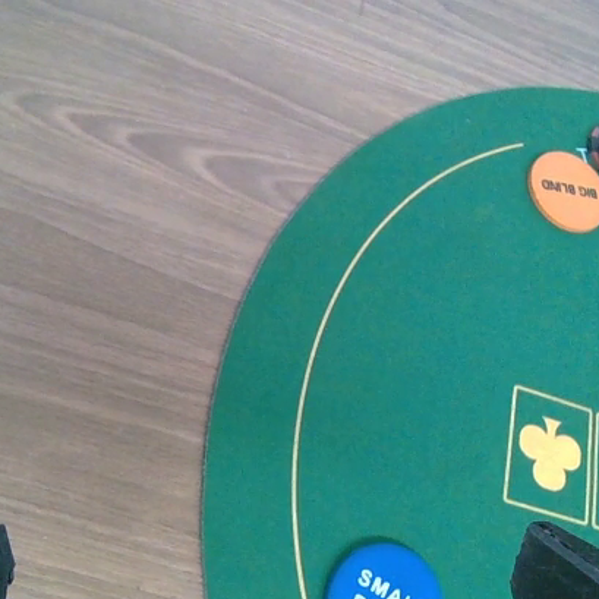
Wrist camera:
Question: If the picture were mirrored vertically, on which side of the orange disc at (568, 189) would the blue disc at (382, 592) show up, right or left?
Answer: left

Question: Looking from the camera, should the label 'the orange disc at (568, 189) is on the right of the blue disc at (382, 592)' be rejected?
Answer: no

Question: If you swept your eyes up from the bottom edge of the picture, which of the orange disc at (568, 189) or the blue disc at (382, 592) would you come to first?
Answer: the blue disc

